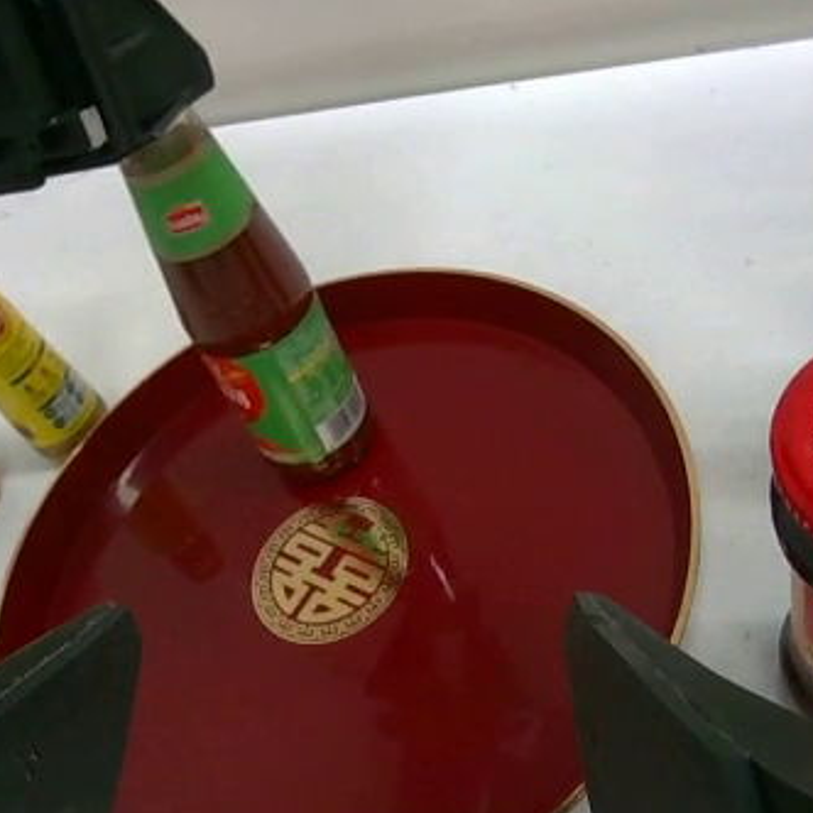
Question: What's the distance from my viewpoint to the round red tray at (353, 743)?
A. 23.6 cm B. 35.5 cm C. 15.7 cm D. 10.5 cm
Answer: B.

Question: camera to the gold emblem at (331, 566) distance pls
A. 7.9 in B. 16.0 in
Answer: B.

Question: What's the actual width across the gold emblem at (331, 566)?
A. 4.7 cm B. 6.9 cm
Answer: B.

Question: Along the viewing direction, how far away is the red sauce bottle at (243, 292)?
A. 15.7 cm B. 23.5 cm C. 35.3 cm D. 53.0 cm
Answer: C.

